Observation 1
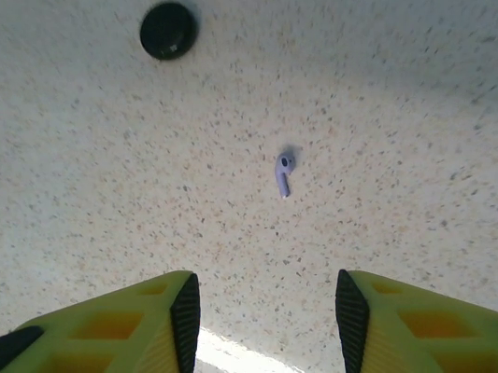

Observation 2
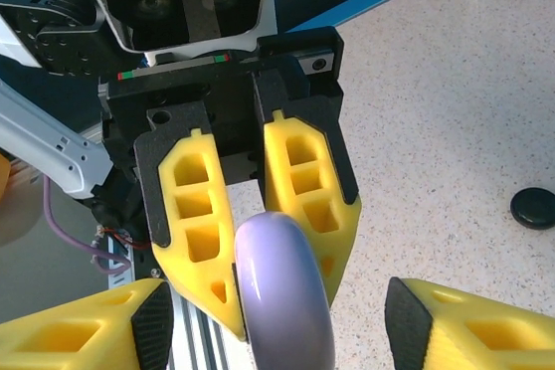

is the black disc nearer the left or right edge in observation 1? left
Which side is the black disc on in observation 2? right
